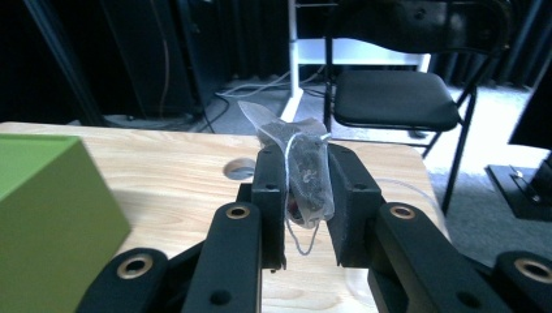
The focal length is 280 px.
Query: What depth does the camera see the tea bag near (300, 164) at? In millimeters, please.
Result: 95
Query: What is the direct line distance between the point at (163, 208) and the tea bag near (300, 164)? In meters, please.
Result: 0.304
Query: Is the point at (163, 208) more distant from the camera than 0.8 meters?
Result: no
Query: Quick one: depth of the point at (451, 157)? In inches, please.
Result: 52.2
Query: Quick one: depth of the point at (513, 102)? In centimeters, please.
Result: 166.7
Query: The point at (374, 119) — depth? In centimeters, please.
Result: 83.6
